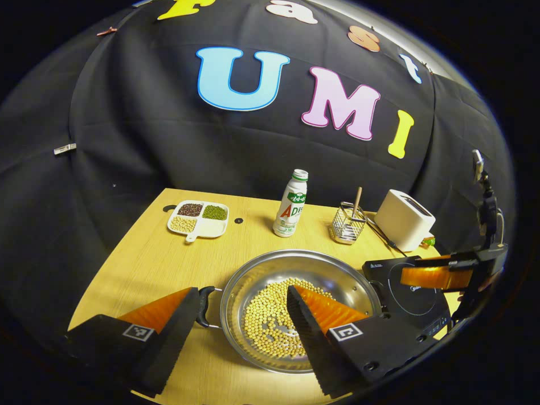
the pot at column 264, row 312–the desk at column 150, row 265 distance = 257 mm
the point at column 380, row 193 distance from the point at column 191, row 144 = 970 mm
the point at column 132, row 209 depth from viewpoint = 624 mm
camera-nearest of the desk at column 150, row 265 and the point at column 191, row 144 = the desk at column 150, row 265
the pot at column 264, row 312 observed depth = 270 mm
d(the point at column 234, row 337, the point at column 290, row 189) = 372 mm
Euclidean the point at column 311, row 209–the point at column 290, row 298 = 579 mm
